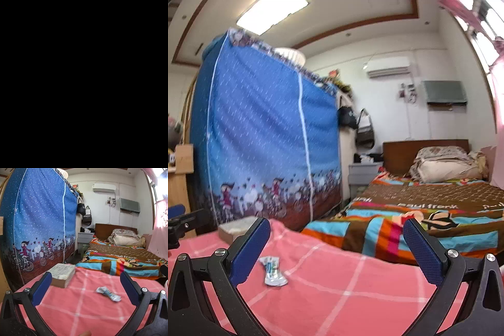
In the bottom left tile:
What's the camera's distance to the blue fabric wardrobe located at [38, 230]? Reply in plain English.
=> Around 63.8 cm.
What's the camera's distance to the spot at pixel [70, 303]? Reply in plain English.
=> Around 17.7 cm.
What's the camera's distance to the thick book located at [62, 274]? Reply in plain English.
=> Around 26.0 cm.
What's the camera's distance to the spot at pixel [147, 267]? Reply in plain English.
=> Around 53.9 cm.
What's the camera's distance to the pink checked cloth located at [73, 312]? Reply in plain English.
=> Around 14.5 cm.
What's the camera's distance to the striped blanket located at [120, 263]? Reply in plain English.
=> Around 58.8 cm.
Depth reading at the spot at pixel [89, 249]? Reply in plain English.
=> The depth is 117.5 cm.
